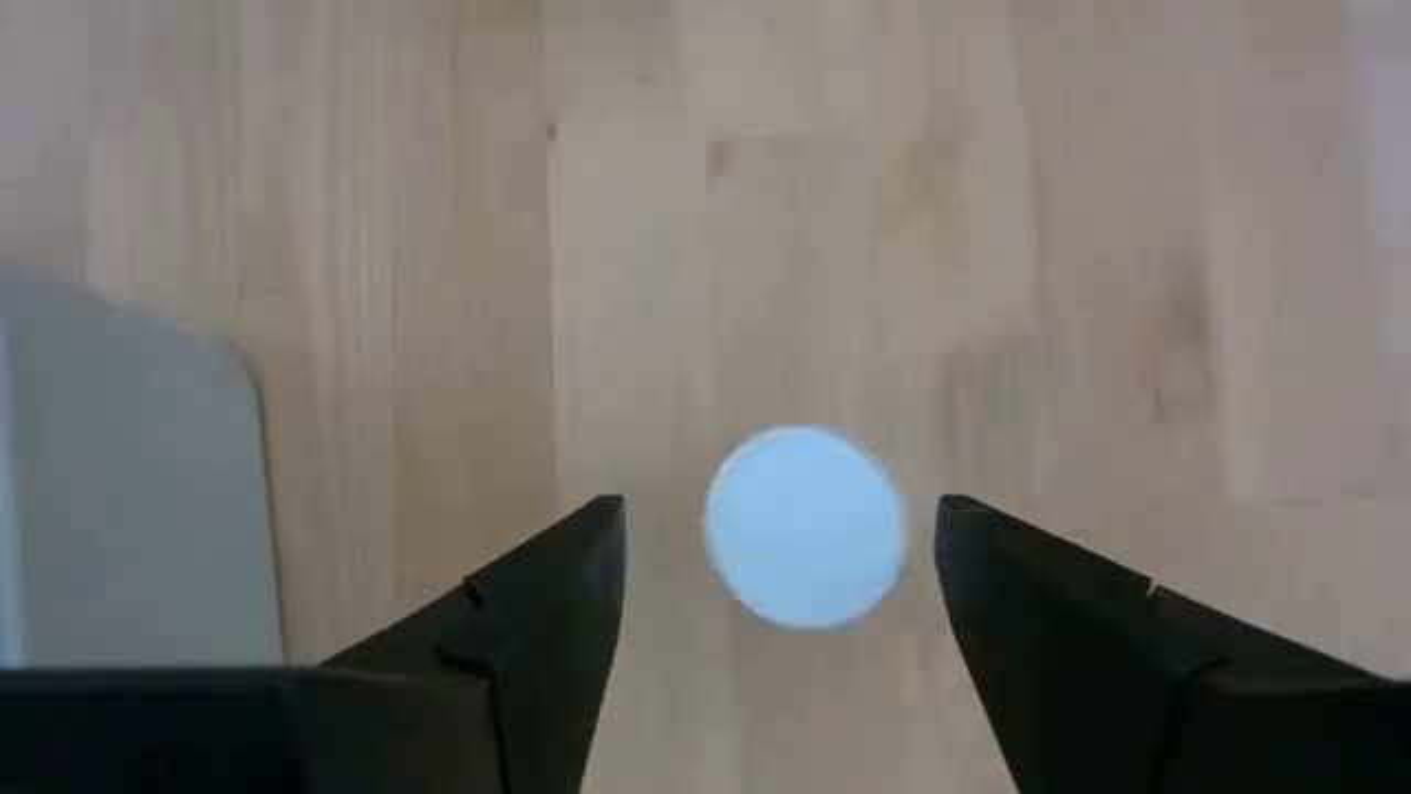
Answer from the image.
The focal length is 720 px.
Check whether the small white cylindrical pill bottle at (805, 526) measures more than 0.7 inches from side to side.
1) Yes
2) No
1
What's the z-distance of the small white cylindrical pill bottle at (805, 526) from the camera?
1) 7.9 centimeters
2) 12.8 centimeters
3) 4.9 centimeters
2
